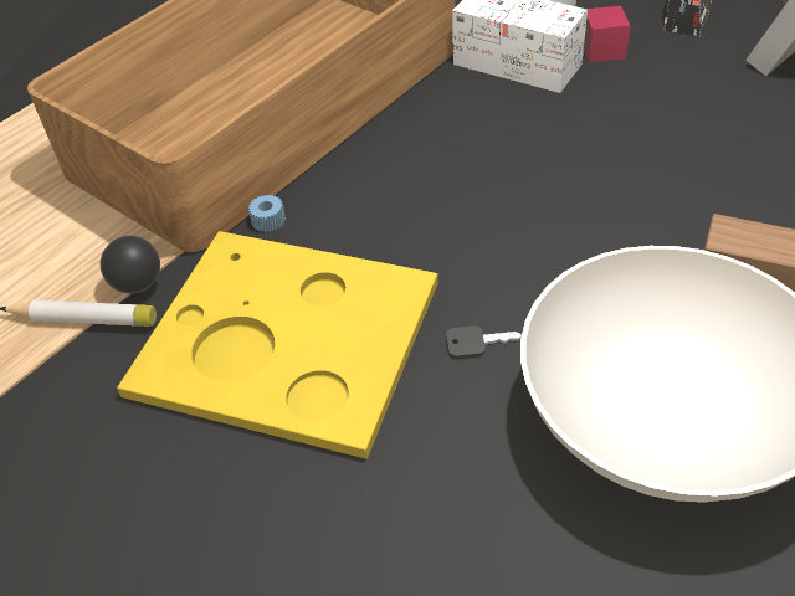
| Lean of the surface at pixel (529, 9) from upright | 90 degrees |
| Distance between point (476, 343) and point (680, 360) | 126 mm |
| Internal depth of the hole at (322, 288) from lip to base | 7 mm |
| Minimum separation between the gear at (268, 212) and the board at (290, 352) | 16 mm |
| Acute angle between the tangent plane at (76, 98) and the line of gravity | 0 degrees |
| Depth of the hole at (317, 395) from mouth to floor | 4 mm |
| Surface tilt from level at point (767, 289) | 74 degrees |
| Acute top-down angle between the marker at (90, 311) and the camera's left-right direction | 6 degrees |
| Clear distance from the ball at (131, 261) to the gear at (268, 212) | 74 mm |
